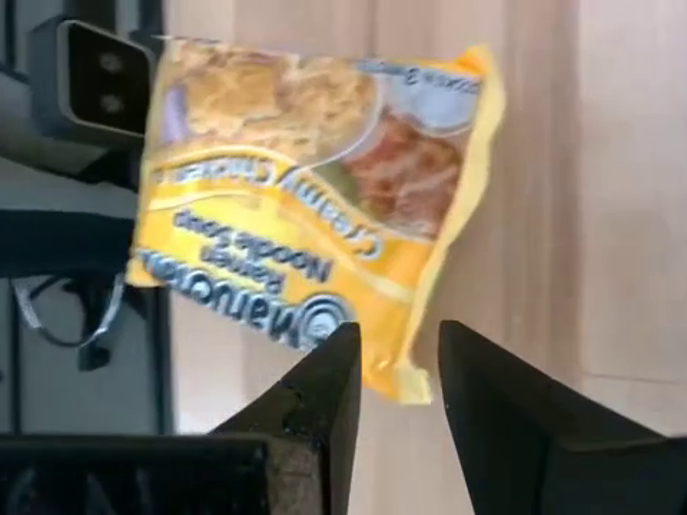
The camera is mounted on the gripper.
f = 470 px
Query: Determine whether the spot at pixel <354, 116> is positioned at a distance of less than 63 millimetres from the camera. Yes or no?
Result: No.
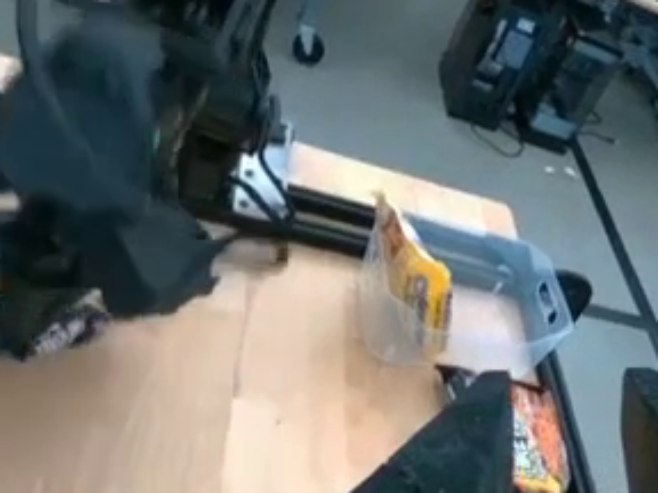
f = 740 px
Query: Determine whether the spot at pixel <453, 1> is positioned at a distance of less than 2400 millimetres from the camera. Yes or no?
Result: No.
